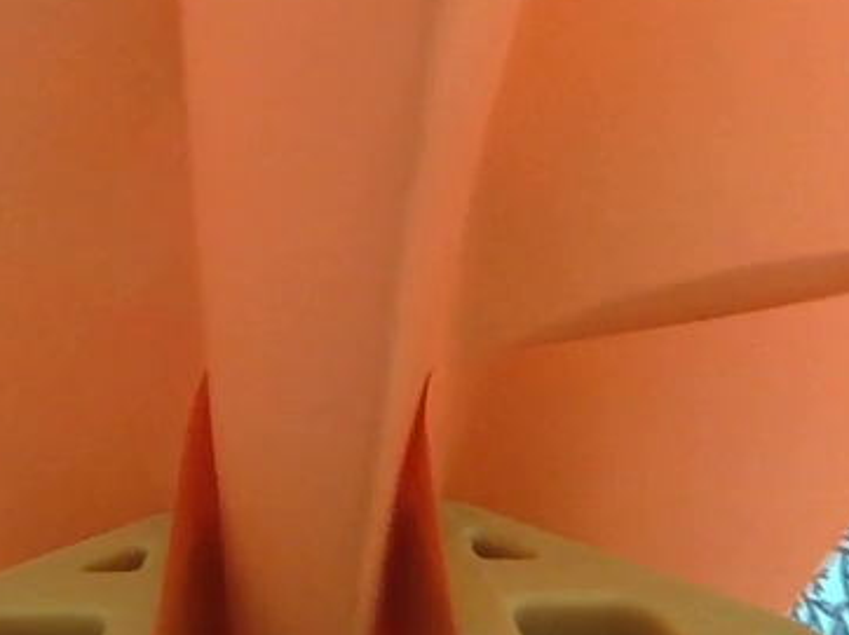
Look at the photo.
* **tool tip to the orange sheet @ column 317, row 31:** 2.1 in
